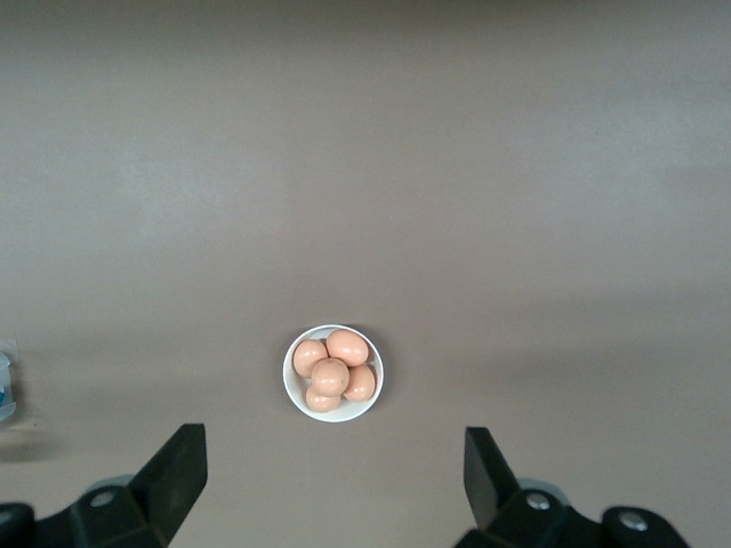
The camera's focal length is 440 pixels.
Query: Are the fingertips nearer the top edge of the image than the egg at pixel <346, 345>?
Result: no
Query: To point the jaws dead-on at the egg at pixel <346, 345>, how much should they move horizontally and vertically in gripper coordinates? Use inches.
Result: 0.4 inches left, 2.4 inches down
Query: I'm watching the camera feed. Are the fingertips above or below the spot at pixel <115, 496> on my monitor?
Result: above
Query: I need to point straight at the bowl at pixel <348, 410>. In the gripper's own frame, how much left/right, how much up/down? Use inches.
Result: 0.4 inches left, 5.7 inches down
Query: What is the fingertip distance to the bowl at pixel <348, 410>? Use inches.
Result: 15.0 inches
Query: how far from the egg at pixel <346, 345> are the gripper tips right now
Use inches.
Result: 13.7 inches
